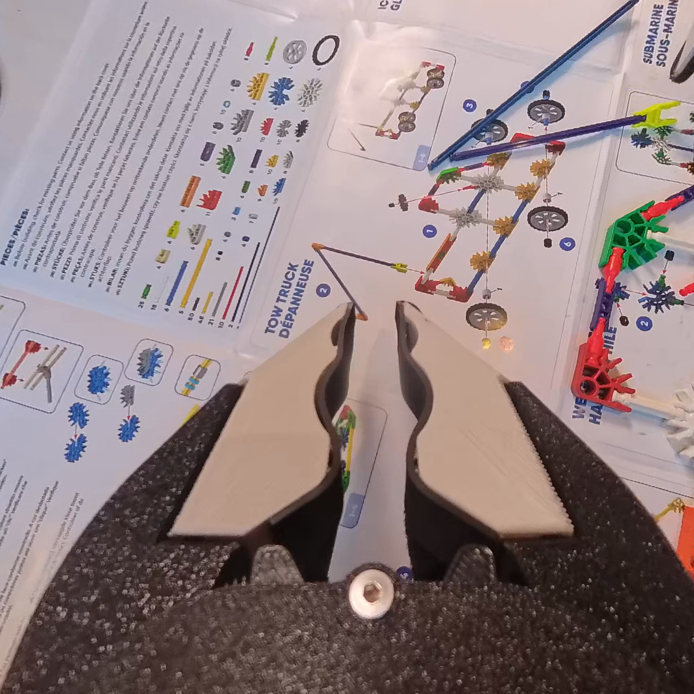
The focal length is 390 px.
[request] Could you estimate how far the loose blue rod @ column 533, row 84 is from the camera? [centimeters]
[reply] Roughly 18.7 cm from the viewpoint.
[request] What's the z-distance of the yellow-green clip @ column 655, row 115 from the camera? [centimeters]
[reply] Around 17.1 cm.
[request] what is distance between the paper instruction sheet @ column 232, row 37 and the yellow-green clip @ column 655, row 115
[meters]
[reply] Roughly 0.225 m.
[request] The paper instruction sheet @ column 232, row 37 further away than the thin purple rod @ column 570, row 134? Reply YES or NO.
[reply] YES
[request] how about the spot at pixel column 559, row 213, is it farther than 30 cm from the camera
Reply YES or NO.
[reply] NO
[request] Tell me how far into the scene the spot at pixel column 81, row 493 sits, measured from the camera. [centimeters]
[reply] Roughly 18.2 cm.
